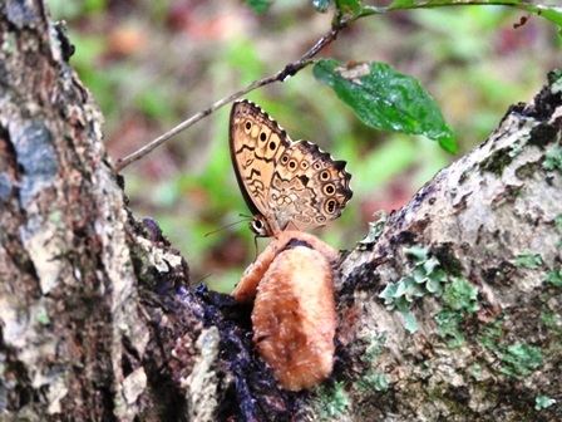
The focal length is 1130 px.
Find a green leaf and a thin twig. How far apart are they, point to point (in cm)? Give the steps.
Green leaf: pixel (387, 99), depth ≈ 30.9 cm
Thin twig: pixel (232, 97), depth ≈ 29.0 cm
Offset in the image plane ≈ 4.1 cm
Depth offset = 30.9 − 29.0 = 1.9 cm
Total distance = √(offset in the image plane² + depth offset²) = √(4.1² + 1.9²) = 4.5 cm
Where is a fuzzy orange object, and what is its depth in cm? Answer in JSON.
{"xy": [292, 308], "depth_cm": 29.0}
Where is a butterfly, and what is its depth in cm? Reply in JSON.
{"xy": [284, 175], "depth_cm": 33.7}
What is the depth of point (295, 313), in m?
0.290
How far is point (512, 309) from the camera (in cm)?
27.0
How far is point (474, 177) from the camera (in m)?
0.279
